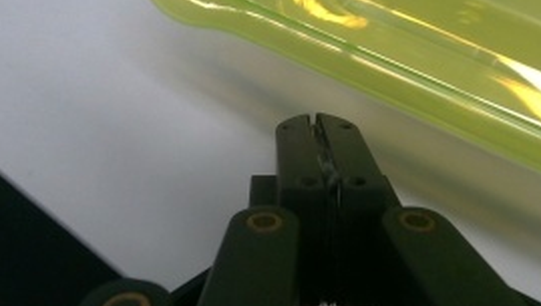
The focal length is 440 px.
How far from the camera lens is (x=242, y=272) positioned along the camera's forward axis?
0.061 meters

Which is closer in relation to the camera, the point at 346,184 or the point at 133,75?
the point at 346,184

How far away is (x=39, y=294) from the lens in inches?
6.01

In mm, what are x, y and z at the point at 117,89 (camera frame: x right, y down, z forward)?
(-51, -21, 144)

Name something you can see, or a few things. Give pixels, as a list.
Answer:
- yellow-green see-through tray (477, 7)

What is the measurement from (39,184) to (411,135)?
12.4 cm

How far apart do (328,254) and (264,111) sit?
72 millimetres

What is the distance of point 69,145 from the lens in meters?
0.146

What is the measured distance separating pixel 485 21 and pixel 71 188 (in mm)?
144

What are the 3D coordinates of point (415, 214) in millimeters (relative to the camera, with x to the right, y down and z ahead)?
(24, 10, 73)

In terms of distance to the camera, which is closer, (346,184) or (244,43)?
(346,184)

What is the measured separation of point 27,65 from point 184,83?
0.055 m

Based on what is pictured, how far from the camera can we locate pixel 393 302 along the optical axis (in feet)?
0.222

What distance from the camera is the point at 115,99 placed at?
0.474ft

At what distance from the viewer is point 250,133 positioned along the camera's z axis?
14.3 centimetres

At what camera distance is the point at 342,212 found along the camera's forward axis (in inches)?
3.06

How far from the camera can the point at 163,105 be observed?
0.143 metres
